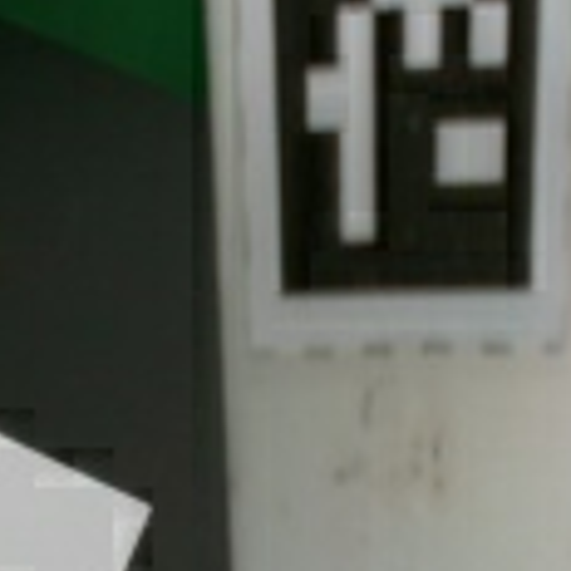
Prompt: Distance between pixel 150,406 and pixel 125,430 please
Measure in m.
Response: 0.016m

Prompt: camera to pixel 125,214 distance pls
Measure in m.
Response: 0.490m

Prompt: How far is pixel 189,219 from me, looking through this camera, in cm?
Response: 49.6cm

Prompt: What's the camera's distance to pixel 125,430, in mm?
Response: 388mm

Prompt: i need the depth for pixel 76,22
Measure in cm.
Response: 62.1cm

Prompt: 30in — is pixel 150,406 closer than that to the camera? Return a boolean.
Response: True

